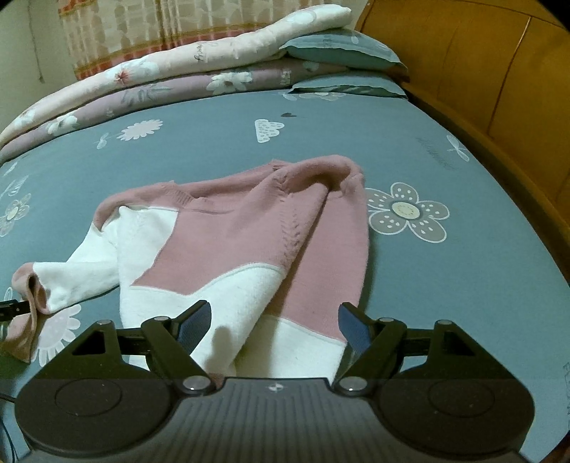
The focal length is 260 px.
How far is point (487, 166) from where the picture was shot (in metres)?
0.478

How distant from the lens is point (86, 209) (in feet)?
1.415

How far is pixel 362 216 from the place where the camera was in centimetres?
28.8

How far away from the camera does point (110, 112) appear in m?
0.791

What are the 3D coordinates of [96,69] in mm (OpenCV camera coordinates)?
(-1709, -1678, 1676)

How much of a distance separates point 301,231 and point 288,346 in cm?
12.2

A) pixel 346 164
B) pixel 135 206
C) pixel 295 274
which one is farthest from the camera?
pixel 135 206

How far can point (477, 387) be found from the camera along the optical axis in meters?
0.044

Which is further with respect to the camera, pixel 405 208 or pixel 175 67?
pixel 175 67

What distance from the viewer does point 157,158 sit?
0.531m

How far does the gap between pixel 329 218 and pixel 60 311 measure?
0.404m

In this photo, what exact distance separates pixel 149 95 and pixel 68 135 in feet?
1.361

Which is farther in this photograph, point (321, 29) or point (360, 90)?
point (360, 90)

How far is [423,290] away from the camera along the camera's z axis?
11.53 inches

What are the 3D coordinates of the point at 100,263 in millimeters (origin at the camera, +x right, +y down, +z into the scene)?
(-246, 25, 316)

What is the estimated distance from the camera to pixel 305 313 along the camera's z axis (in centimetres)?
24.1

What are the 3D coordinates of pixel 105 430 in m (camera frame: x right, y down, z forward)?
(-0.033, 0.036, 0.034)

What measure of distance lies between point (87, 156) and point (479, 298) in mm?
939

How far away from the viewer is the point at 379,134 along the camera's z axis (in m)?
0.567

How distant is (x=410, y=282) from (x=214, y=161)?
40.8cm

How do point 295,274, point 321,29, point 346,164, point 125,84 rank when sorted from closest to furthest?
1. point 295,274
2. point 346,164
3. point 321,29
4. point 125,84

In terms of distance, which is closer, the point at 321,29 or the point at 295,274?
the point at 295,274

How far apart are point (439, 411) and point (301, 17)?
992 mm
